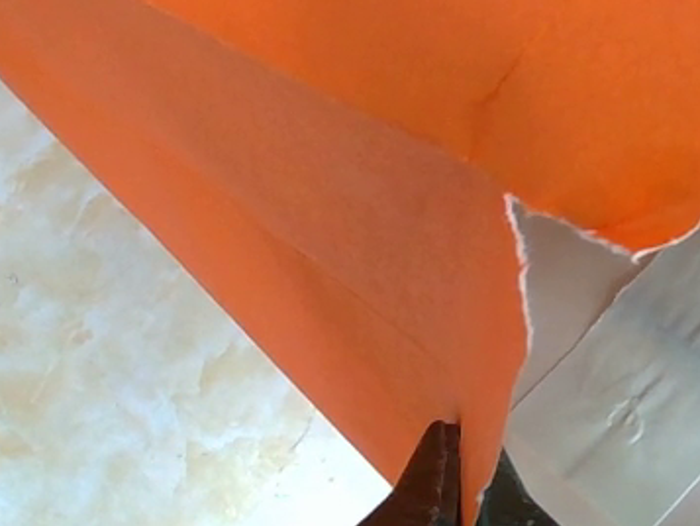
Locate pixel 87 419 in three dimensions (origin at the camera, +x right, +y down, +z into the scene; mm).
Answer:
(-92, 56, 312)

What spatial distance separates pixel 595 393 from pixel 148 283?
178 millimetres

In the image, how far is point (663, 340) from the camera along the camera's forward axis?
1.109ft

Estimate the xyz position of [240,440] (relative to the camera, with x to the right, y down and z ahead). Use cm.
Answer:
(-4.0, 6.7, 32.0)

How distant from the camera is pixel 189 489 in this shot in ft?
1.04

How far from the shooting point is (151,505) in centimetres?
31.4

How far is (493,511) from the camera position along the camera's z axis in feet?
0.33

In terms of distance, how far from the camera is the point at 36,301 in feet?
1.02

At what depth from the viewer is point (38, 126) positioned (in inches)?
12.33

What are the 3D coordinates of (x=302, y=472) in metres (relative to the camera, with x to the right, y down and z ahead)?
(-0.017, 0.080, 0.323)

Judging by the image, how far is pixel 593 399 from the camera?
13.13 inches

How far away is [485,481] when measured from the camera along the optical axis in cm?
11.0

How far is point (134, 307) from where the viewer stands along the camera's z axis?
1.037 feet
